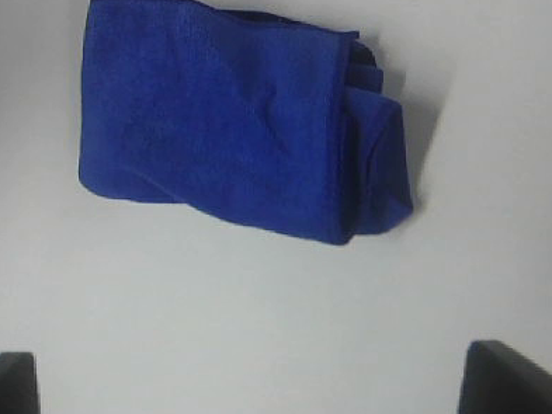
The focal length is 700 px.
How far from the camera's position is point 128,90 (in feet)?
1.114

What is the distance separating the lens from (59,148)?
41.6 centimetres

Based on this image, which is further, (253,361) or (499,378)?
(253,361)

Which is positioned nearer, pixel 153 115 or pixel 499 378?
pixel 499 378

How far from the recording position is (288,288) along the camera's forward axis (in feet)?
1.194

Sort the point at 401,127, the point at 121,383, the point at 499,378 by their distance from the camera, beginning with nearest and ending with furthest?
the point at 499,378, the point at 401,127, the point at 121,383

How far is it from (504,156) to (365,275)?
0.085 metres

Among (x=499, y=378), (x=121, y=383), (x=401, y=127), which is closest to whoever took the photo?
(x=499, y=378)

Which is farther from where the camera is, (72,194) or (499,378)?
(72,194)

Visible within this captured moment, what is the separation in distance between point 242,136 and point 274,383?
5.27 inches

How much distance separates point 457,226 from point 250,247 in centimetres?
10.6

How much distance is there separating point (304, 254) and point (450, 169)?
0.274 ft

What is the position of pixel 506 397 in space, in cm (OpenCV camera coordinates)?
(3.3, 2.8, 10.3)

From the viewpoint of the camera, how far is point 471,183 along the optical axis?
0.331m

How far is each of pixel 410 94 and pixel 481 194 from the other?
5.8cm

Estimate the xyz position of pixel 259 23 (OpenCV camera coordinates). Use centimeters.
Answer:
(-0.8, -8.7, 33.5)

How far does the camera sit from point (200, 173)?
13.01 inches

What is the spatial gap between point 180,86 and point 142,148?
3.6 centimetres

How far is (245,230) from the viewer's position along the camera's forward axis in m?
0.373

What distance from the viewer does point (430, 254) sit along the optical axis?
0.338 metres

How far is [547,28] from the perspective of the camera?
319 millimetres

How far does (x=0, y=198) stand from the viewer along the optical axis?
433 millimetres

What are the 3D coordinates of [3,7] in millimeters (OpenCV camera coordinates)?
(-169, -123, 432)
